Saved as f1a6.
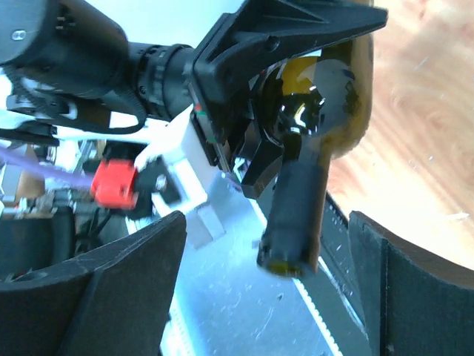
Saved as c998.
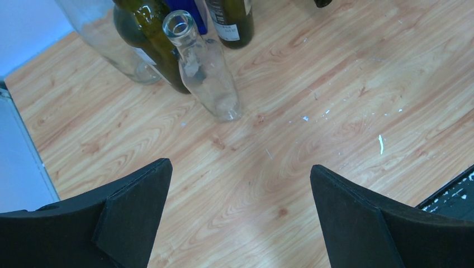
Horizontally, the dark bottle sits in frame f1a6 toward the right.
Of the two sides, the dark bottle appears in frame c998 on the left.
